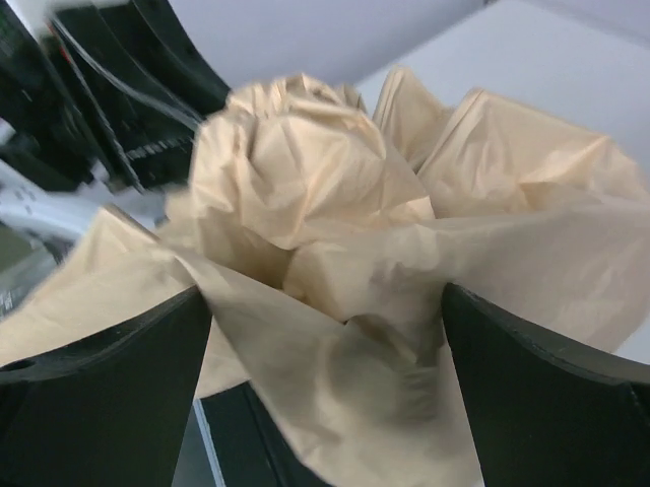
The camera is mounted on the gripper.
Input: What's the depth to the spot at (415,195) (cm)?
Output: 17.6 centimeters
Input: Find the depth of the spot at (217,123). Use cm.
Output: 17.0 centimeters
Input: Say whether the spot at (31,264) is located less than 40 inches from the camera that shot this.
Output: yes
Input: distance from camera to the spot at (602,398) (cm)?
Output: 6.0 centimeters
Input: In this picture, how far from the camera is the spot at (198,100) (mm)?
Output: 209 millimeters
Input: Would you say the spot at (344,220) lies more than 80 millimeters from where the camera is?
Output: yes
